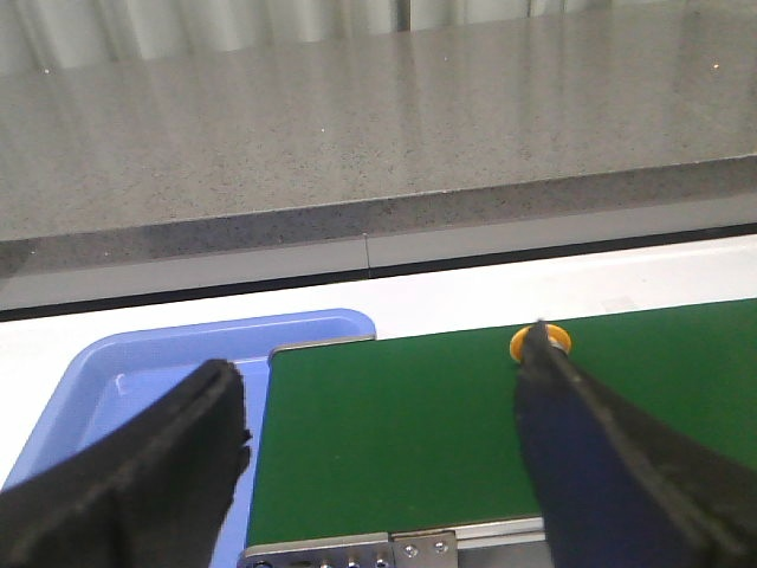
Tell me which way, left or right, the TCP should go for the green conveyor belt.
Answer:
My answer: right.
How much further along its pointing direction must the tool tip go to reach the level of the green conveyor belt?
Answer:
20.1 centimeters from the fingertips.
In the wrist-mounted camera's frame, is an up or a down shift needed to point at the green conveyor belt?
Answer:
Should be down.
